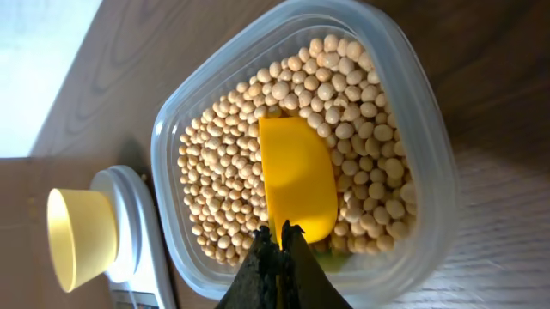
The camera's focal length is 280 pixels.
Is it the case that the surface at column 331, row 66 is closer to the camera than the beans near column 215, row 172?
Yep.
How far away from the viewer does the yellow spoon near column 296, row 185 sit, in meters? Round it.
It's roughly 0.12 m from the lens.
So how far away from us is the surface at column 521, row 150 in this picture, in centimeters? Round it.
12 cm or so.
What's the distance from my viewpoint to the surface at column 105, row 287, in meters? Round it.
0.48 m from the camera.
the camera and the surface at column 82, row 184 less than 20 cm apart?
Nope.
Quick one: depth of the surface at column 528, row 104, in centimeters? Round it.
The camera is 12 cm from the surface at column 528, row 104.
